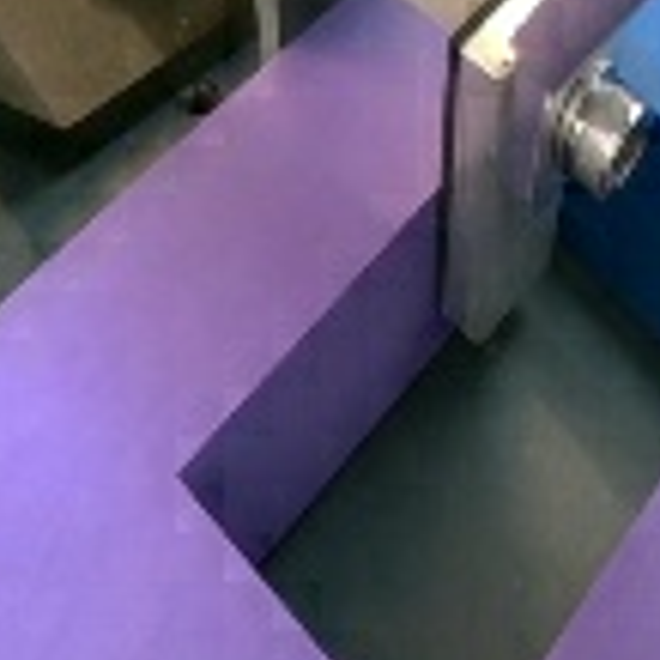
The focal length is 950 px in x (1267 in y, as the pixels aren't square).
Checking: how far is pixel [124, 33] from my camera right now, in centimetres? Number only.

17.6

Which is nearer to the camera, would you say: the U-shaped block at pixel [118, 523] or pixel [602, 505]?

U-shaped block at pixel [118, 523]

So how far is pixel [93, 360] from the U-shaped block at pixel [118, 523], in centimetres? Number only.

1.9

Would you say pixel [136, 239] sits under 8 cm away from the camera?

no

